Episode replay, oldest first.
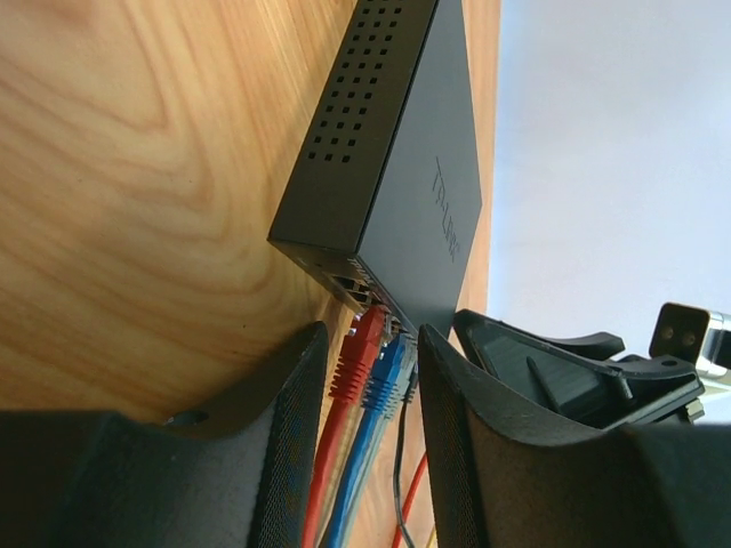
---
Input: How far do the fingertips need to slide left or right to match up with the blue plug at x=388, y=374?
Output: Best guess: 8 mm right.
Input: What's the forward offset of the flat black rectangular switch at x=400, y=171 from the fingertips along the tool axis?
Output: Looks like 21 mm.
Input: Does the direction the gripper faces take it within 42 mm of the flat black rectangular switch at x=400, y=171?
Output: Nope.
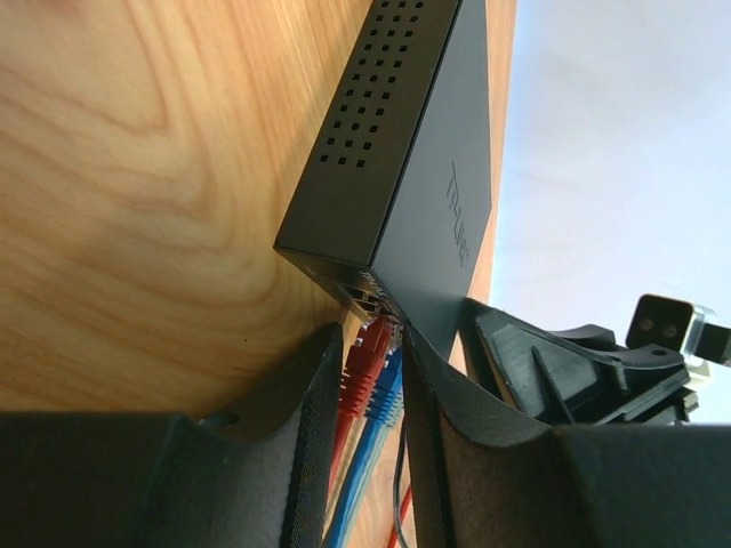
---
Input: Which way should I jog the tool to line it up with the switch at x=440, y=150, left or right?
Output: Right!
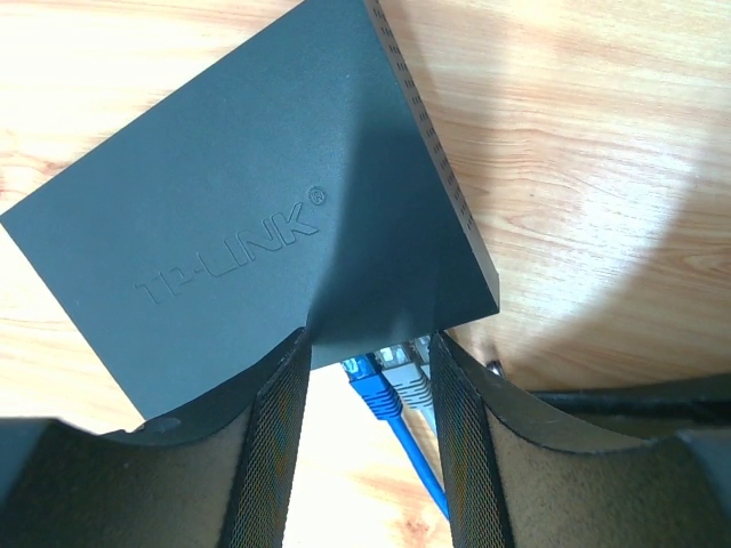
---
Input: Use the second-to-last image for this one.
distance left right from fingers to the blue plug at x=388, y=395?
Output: Something like 7 mm right.
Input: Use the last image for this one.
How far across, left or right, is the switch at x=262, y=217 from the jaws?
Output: Probably 33 mm left.
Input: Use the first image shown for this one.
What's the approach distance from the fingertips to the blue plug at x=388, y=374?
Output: Around 10 mm forward.
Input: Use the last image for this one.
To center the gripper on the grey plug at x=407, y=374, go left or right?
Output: Hmm, right.
